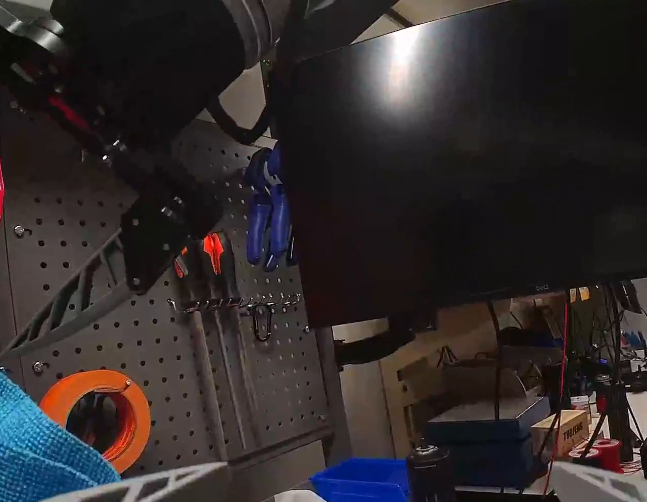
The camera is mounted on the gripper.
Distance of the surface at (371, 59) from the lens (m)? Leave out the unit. 0.643
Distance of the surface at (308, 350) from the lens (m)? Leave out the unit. 0.833
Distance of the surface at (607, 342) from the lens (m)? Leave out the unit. 1.710
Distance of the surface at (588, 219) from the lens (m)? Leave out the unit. 0.531
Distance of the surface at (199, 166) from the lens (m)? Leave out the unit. 0.763
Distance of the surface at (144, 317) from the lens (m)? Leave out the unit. 0.636
